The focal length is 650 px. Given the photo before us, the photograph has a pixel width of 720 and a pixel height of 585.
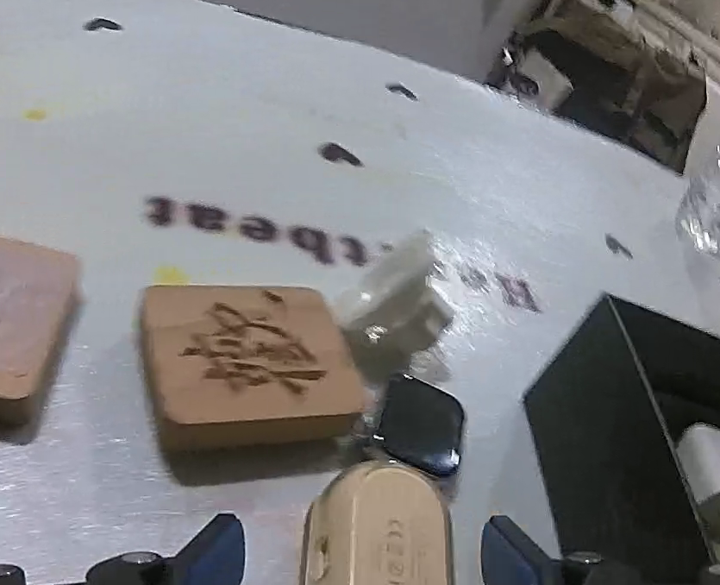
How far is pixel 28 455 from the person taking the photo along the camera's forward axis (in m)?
0.179

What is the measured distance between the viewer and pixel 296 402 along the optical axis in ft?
0.700

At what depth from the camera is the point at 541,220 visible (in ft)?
1.481

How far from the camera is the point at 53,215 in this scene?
26.5 centimetres

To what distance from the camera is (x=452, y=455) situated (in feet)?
0.763

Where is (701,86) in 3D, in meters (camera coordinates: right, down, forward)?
(0.710, -0.456, 1.176)

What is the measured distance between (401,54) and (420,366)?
1.054 metres

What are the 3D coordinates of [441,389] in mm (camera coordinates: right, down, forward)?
(36, 42, 277)

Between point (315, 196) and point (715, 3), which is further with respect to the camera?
point (715, 3)

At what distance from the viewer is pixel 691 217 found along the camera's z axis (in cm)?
58.7

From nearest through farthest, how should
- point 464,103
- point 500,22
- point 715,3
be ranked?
point 464,103, point 500,22, point 715,3

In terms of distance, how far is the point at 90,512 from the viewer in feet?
0.572

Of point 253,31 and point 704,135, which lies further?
point 704,135

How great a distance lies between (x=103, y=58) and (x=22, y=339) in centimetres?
27.9

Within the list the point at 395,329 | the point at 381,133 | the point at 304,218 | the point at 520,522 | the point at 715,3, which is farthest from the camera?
the point at 715,3

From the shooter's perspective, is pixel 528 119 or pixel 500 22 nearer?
pixel 528 119

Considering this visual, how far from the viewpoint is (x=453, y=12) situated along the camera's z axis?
1157 millimetres

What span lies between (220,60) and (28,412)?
34.3 cm

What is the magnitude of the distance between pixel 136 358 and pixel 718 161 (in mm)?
570

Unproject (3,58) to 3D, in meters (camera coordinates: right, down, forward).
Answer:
(-0.231, -0.161, 0.357)

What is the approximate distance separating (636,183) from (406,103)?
0.914 feet

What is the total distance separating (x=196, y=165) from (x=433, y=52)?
992mm

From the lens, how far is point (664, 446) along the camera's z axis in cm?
19.6
